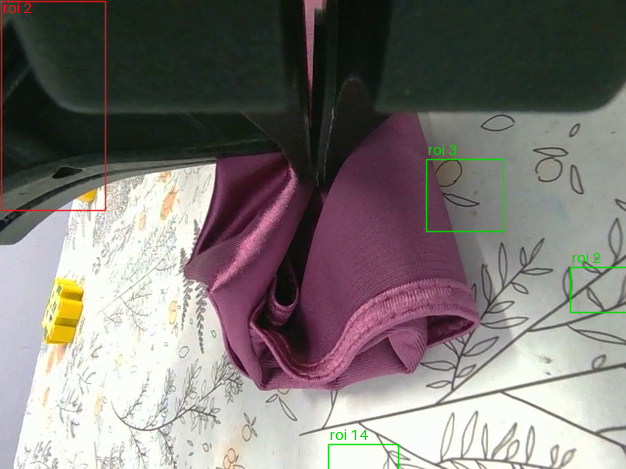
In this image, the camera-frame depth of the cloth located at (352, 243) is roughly 4.3 inches.
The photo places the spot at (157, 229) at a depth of 11.1 inches.
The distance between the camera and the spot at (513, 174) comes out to 4.0 inches.
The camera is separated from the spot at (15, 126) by 4.8 inches.
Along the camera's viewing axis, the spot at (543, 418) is 3.3 inches out.
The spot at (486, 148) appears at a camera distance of 4.3 inches.
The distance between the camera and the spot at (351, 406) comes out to 4.8 inches.
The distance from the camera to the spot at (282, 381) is 5.1 inches.
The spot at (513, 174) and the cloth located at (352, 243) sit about 1.7 inches from each other.
